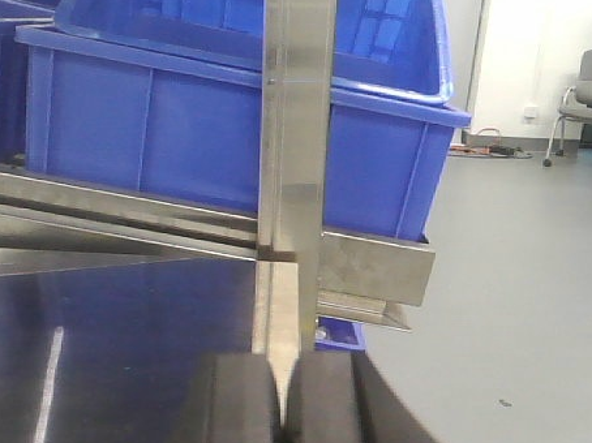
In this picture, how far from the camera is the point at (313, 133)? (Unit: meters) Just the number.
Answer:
0.601
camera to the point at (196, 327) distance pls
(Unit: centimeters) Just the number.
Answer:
47.7
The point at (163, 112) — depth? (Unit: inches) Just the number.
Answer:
26.0
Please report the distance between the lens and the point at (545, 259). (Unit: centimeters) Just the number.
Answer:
259.8
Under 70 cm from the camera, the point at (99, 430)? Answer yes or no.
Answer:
yes
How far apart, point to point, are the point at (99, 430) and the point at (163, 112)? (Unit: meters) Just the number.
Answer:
0.379
